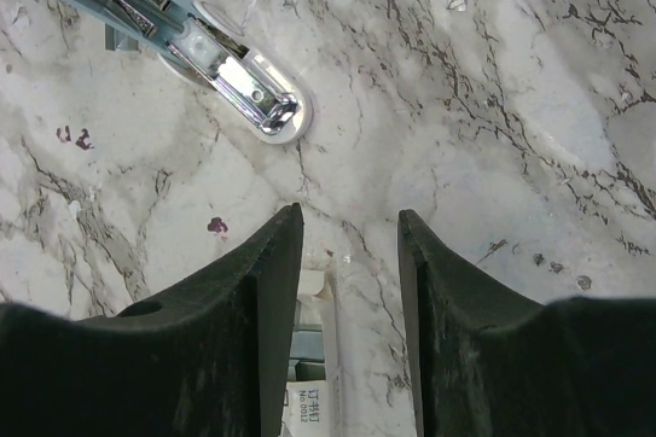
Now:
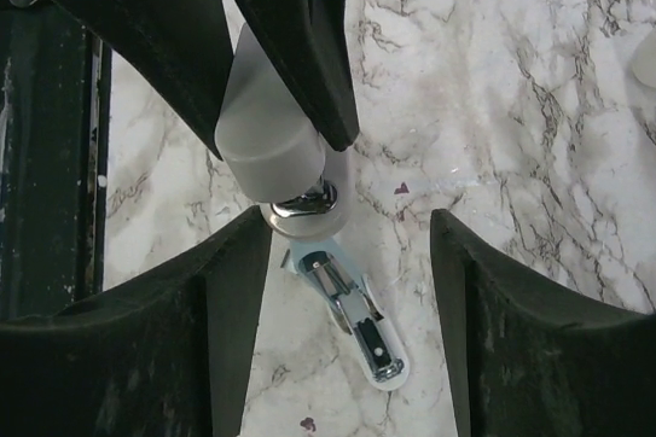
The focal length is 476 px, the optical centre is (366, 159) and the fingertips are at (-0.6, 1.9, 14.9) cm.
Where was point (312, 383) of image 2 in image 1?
[203, 176]
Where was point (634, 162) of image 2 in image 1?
out of view
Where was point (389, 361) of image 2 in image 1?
[276, 101]
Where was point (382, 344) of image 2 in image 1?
[258, 83]
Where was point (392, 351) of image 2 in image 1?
[274, 89]
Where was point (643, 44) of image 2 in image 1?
out of view
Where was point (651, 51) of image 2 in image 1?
out of view
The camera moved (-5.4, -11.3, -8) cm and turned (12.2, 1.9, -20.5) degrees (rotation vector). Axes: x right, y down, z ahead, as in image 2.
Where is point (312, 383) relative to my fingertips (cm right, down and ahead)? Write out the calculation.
In image 1: (203, 176)
Lens distortion: small
Without the rotation = (203, 176) rotated by (-12.2, -1.9, 20.5) degrees = (169, 215)
Parallax in y = 215 - 383 = -168 px
Pixels from centre = 215 - 159 = 56 px
Depth = (focal length * move down - pixels from centre * move ahead) / parallax = (476 * (-11.3) - 56 * (-8)) / (-168) = (-5378.8 - (-448)) / (-168) = -4930.8 / (-168) = 29.4 cm
Right of the camera = (x - centre x) * depth / focal length = (312 - 366) * 29.4 / 476 = -3.3 cm
Down from the camera = (y - centre y) * depth / focal length = (383 - 159) * 29.4 / 476 = 13.8 cm
Offset = (right, down, depth) - fingertips = (-3.3, 13.8, 29.4) - (-0.6, 1.9, 14.9) = (-2.7, 11.9, 14.5) cm
Is that point where the fingertips would close? no
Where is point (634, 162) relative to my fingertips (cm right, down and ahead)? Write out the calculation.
In image 1: out of view, so can't triangulate
Estimated depth ≈ 28.5 cm
Right of the camera ≈ 16.3 cm
Down from the camera ≈ 0.2 cm
Offset = (right, down, depth) - fingertips = (16.3, 0.2, 28.5) - (-0.6, 1.9, 14.9) = (16.9, -1.7, 13.6) cm
Is that point where the fingertips would close? no
